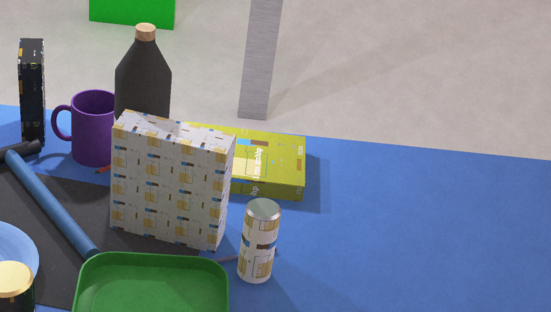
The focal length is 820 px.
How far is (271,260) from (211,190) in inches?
5.52

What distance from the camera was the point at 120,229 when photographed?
132.6cm

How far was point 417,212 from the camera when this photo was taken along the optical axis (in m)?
1.469

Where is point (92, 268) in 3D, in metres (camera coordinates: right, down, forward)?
(-0.275, 0.170, 1.239)

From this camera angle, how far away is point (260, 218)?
1.191 m

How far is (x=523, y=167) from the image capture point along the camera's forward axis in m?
1.635

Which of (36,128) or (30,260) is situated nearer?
(30,260)

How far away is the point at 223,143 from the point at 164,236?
200mm

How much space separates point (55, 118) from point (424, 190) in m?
0.680

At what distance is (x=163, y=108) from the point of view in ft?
4.241

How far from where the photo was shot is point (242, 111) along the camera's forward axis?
9.204 ft

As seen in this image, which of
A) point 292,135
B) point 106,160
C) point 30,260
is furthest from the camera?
point 292,135

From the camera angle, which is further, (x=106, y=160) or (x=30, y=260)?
(x=106, y=160)

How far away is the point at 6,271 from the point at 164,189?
28.7cm

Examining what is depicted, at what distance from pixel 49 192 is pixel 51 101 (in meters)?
1.484

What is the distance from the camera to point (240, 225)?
4.520 ft

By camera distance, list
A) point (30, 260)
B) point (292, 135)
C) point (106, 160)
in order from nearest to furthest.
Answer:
1. point (30, 260)
2. point (106, 160)
3. point (292, 135)

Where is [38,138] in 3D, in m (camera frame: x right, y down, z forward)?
(-0.425, -0.031, 1.474)

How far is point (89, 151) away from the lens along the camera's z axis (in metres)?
1.435

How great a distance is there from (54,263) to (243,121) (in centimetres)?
160.2

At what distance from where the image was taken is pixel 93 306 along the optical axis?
118.2cm

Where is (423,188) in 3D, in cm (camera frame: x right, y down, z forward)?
(27.5, 6.1, 153.1)

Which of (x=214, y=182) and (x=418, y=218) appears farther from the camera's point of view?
(x=418, y=218)
